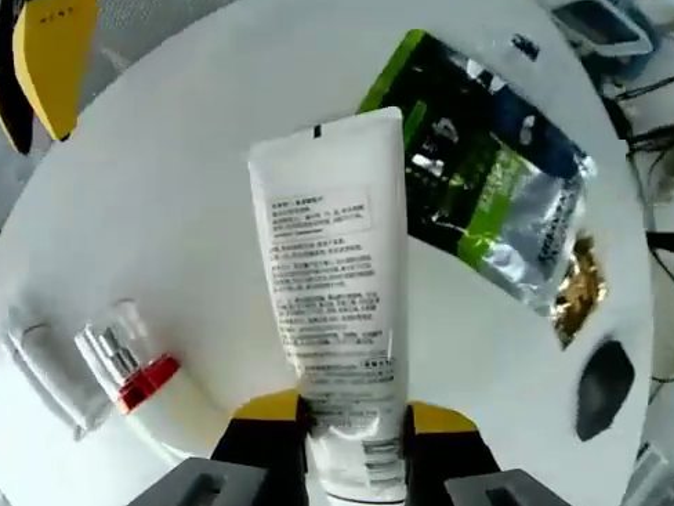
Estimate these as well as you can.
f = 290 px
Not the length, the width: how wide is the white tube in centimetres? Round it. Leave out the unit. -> 4
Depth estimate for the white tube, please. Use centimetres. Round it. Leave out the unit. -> 9
